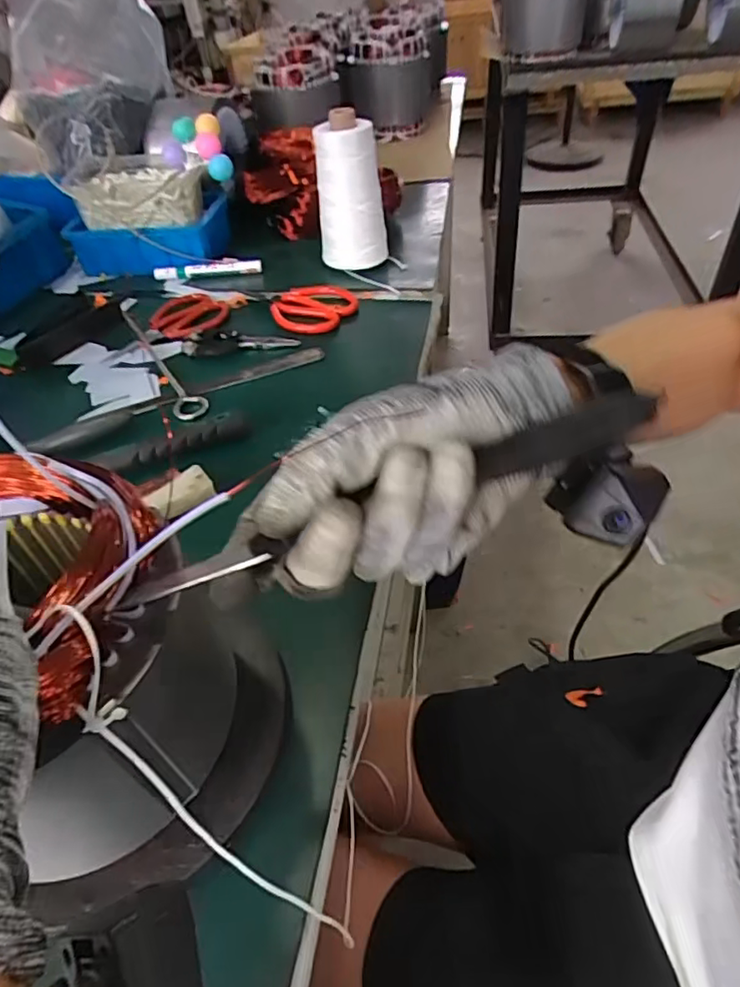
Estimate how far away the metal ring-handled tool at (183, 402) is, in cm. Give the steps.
Opposite edges: (121, 311), (208, 410)
Physical span parallel to the image plane: about 14.7 cm
Span in the image = sqrt((208 - 121)^2 + (410 - 311)^2) = 132 px
Focal length: about 590 px
Depth = focal length * physical span / span in the image = 590 * 14.7 / 132 = 65.7 cm
